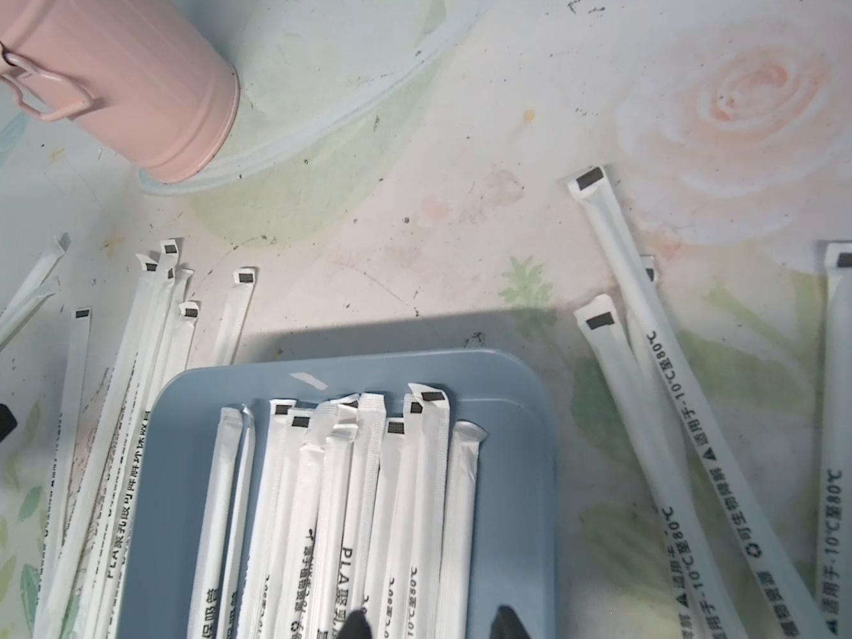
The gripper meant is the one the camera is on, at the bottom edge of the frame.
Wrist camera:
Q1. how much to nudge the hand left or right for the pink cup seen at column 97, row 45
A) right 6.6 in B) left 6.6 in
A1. B

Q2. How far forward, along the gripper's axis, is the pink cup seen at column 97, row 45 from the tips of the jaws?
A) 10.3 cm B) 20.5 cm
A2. B

